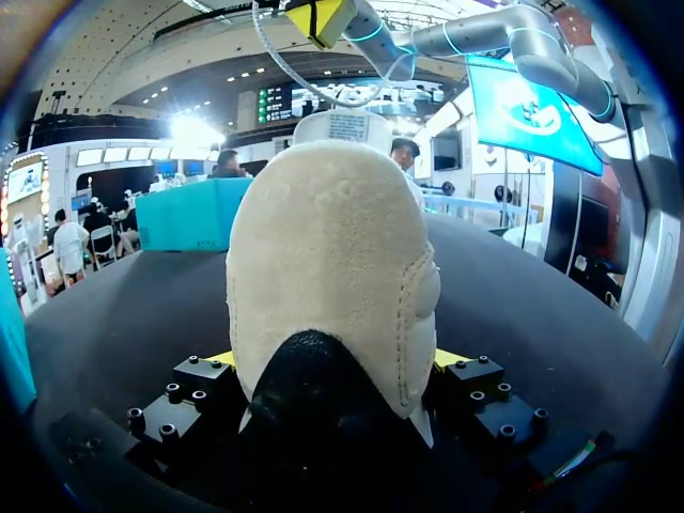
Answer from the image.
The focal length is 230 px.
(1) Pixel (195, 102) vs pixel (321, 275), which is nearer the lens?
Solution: Pixel (321, 275).
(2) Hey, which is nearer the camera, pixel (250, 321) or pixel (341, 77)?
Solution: Pixel (250, 321).
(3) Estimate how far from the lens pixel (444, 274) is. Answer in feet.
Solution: Approx. 0.9 ft.
